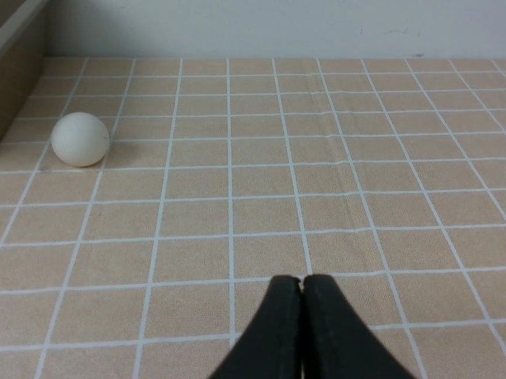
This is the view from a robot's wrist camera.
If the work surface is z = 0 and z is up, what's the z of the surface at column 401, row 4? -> 0.058 m
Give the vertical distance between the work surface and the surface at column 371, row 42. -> 0.017 m
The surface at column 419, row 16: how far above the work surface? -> 0.046 m
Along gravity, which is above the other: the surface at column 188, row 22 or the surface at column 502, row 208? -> the surface at column 188, row 22
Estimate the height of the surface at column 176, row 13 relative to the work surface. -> 0.046 m
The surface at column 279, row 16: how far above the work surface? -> 0.044 m
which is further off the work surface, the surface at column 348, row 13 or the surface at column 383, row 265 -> the surface at column 348, row 13
